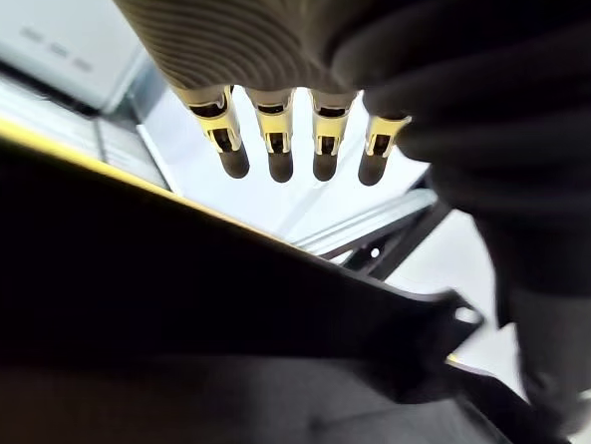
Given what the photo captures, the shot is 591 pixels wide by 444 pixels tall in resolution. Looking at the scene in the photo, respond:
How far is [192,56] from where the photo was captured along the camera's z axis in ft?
0.271

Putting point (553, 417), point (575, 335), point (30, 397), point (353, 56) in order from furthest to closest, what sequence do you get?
point (553, 417), point (575, 335), point (30, 397), point (353, 56)

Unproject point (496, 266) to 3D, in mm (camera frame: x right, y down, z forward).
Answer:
(75, 17, 115)

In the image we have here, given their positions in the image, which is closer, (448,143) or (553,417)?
(448,143)

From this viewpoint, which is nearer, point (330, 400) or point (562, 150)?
point (562, 150)

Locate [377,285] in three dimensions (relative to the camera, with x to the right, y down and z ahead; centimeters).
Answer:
(4.5, 3.5, 16.8)

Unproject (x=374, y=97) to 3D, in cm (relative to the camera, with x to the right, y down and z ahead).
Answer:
(1.7, -2.7, 7.0)

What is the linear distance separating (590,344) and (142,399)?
170 mm

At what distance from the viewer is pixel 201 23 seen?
0.238 feet

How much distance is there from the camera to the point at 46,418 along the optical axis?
3.30 inches

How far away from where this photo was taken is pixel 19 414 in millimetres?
81

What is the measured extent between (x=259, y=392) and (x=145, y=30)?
0.137m

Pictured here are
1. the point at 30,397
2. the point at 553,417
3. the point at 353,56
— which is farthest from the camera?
the point at 553,417

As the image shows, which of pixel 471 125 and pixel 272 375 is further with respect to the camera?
pixel 272 375

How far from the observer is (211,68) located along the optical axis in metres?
0.086

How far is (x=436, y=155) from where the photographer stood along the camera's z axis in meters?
0.080

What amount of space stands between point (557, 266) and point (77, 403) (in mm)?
156

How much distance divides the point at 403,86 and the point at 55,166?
0.079 meters

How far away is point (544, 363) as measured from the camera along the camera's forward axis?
13.3 centimetres

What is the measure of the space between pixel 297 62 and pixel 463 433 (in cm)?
25.2

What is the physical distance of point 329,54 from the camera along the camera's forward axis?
68 mm

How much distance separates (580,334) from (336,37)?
138 millimetres

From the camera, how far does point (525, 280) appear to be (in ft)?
0.359
